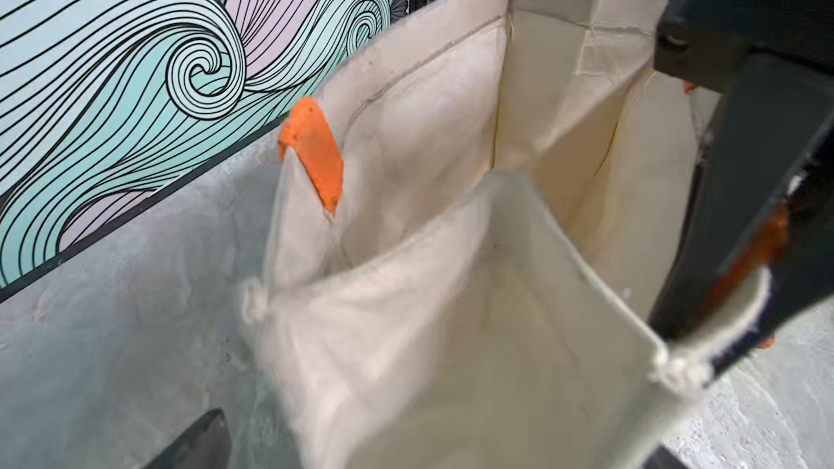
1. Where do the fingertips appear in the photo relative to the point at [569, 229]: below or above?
Below.
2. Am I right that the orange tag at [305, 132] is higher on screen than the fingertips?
Yes.
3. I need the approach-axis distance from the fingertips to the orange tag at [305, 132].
Approximately 3.2 inches.
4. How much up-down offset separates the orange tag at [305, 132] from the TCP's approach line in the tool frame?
1.6 inches up.
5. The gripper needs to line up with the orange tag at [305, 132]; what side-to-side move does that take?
1.6 inches left.
